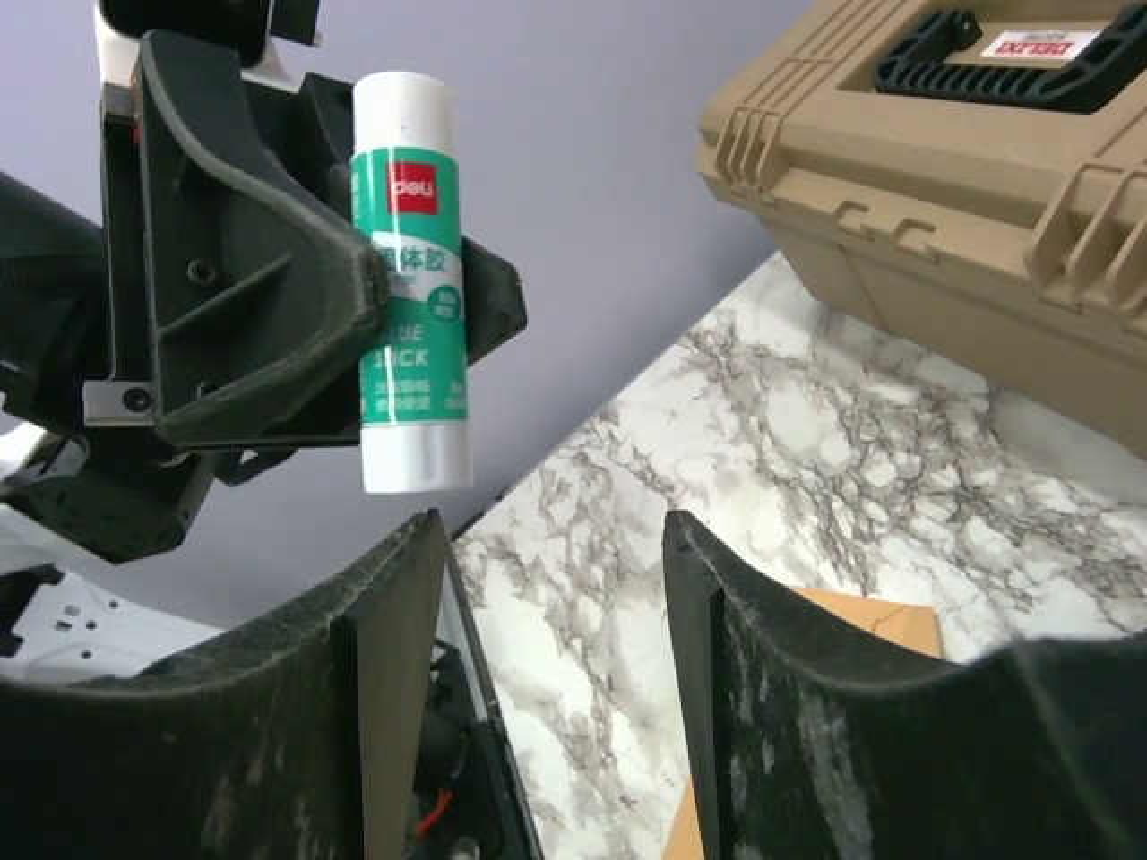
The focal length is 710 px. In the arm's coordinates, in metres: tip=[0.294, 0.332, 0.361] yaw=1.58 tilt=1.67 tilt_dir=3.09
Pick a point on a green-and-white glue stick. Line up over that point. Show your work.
Green-and-white glue stick: at (413, 287)
Going straight down, the gripper lands at: (551, 527)
Gap right in the picture ≈ 0.011 m (as if seen from straight overhead; perspective puts the point's pixel left of the landing spot)
Gap up in the picture ≈ 0.009 m
Picture right, in the arm's axes = (cos(yaw), sin(yaw)) = (cos(1.58), sin(1.58)) = (-0.009, 1.000)
Picture up, in the arm's axes = (-sin(yaw), cos(yaw)) = (-1.000, -0.009)
Move = gap right · picture right + gap up · picture up = 0.011 · (-0.009, 1.000) + 0.009 · (-1.000, -0.009) = (-0.009, 0.011) m
New position = tip + move = (0.294, 0.332) + (-0.009, 0.011) = (0.285, 0.343) m
Distance to move = √((-0.009)² + 0.011²) = 0.014 m
Lined up before moving (within 0.02 m)? 0.014 < 0.02, so yes
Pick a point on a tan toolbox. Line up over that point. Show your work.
Tan toolbox: at (968, 126)
Going straight down, the gripper lands at: (551, 527)
Gap right in the picture ≈ 0.156 m
Gap up in the picture ≈ 0.249 m
Picture right, in the arm's axes = (cos(yaw), sin(yaw)) = (cos(1.58), sin(1.58)) = (-0.009, 1.000)
Picture up, in the arm's axes = (-sin(yaw), cos(yaw)) = (-1.000, -0.009)
Move = gap right · picture right + gap up · picture up = 0.156 · (-0.009, 1.000) + 0.249 · (-1.000, -0.009) = (-0.250, 0.154) m
New position = tip + move = (0.294, 0.332) + (-0.250, 0.154) = (0.044, 0.486) m
Distance to move = √((-0.250)² + 0.154²) = 0.294 m
Lined up before moving (within 0.02 m)? 0.294 ≥ 0.02, so no
